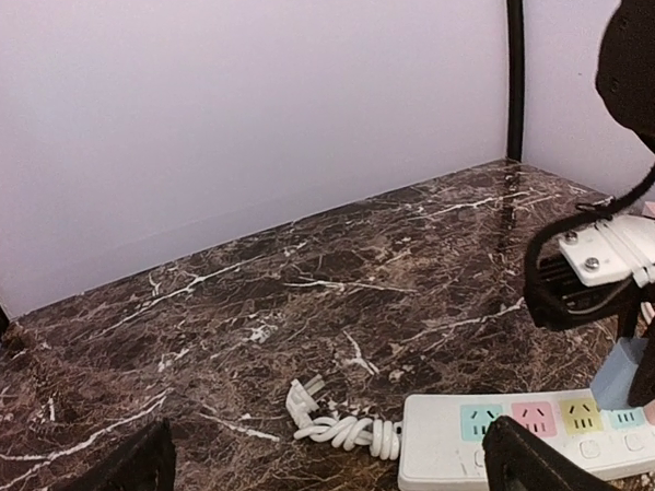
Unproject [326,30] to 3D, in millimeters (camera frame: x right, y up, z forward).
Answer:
(-2, 365, 566)

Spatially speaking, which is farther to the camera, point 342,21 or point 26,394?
point 342,21

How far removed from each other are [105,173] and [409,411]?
1.727 ft

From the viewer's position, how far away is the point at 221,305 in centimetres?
46.2

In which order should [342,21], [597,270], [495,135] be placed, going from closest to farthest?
1. [597,270]
2. [342,21]
3. [495,135]

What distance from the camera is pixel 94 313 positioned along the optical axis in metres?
0.472

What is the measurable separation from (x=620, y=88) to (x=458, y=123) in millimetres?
725

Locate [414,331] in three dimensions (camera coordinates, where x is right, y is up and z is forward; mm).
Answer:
(93, -91, 384)

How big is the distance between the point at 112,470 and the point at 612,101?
0.199m

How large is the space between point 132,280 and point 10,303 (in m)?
0.257

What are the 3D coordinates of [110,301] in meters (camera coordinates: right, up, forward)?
(-0.325, -0.083, 0.496)

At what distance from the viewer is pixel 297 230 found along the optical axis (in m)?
0.616

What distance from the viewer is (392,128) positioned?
0.706 m

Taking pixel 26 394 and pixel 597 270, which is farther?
pixel 26 394

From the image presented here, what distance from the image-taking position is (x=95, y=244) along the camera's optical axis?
535mm

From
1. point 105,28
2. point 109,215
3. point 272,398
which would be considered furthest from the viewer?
point 109,215

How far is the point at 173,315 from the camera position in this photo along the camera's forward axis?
453mm

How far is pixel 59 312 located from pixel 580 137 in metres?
1.081

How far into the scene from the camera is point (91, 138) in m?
0.471

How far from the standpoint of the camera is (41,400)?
0.326 metres

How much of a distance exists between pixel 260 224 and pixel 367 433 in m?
0.466

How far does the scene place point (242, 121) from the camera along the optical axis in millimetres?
572

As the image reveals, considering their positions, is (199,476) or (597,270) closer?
(597,270)
